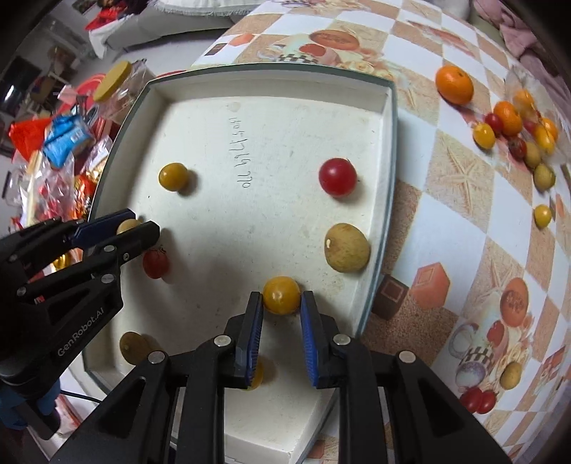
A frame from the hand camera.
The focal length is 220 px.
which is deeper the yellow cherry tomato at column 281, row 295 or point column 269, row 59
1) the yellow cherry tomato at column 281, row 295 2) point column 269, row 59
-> 2
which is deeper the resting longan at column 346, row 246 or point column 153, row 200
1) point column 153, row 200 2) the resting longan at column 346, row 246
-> 1
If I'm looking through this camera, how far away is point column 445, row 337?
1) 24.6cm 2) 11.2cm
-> 2
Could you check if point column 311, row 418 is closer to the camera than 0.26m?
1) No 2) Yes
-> 2
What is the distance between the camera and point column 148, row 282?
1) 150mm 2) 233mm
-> 1
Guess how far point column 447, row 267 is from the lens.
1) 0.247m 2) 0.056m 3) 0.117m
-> 3
